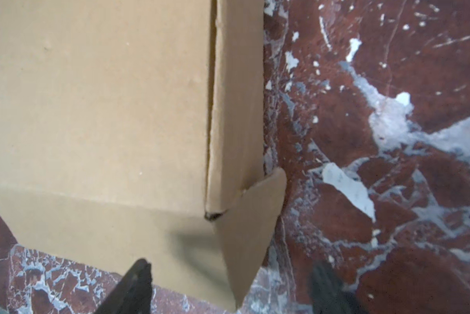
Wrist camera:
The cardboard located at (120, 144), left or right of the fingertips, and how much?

42 millimetres left

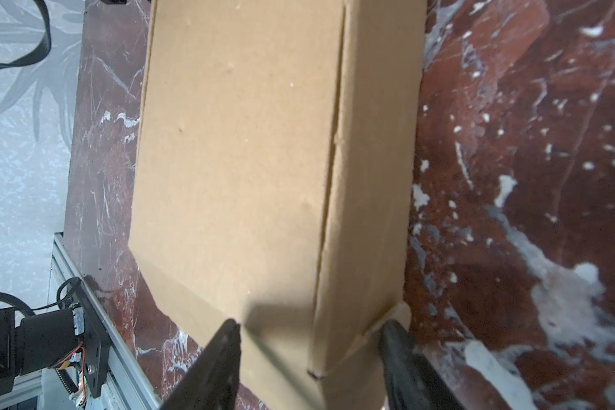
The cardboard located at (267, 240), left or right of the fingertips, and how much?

12 millimetres left

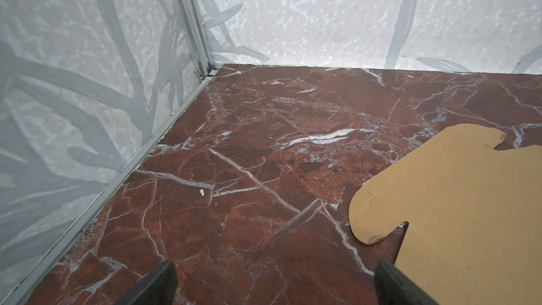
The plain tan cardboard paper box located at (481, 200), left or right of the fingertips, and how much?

194 millimetres right

